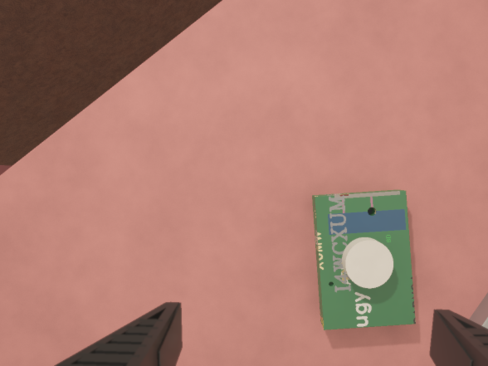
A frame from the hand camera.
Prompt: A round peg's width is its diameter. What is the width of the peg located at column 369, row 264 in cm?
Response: 4.3 centimeters

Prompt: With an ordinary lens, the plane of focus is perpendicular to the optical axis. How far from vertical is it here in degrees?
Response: 87°

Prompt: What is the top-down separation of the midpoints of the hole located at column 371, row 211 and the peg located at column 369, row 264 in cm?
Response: 4.6 centimeters

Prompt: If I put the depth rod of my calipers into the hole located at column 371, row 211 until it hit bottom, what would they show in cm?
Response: 1.3 centimeters

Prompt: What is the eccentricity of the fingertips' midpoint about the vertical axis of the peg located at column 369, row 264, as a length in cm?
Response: 8.9 centimeters

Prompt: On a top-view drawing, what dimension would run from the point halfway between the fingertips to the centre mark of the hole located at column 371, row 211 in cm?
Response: 8.8 centimeters

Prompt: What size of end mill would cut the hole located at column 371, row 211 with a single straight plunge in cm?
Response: 0.8 centimeters

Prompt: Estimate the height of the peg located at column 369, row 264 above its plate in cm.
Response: 1.6 centimeters

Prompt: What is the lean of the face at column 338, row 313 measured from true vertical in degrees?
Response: 90°

